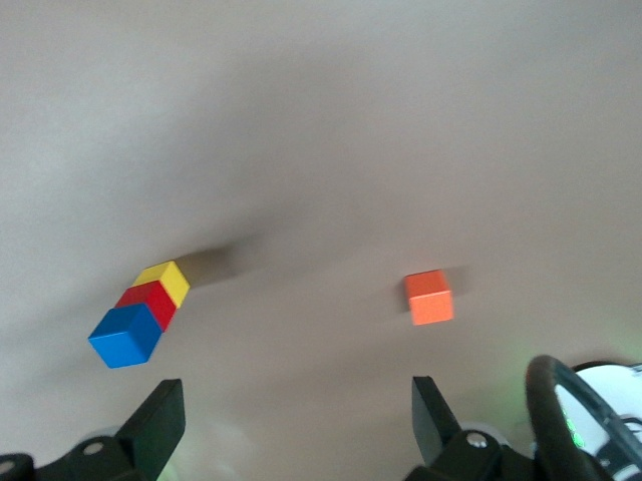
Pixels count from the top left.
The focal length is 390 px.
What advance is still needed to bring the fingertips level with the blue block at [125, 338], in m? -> 0.244 metres
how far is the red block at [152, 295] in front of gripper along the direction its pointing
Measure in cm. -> 30.8 centimetres
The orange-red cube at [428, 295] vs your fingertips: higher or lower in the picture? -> Higher
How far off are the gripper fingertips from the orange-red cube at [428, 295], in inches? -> 14.5 inches
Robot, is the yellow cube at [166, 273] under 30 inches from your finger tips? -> Yes
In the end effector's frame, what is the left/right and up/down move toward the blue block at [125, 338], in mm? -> Left 198 millimetres, down 72 millimetres
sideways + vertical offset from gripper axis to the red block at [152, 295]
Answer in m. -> Left 0.195 metres, down 0.041 metres
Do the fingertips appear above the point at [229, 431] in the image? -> Yes
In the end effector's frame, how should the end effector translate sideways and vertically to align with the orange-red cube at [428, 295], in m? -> Right 0.150 metres, down 0.048 metres
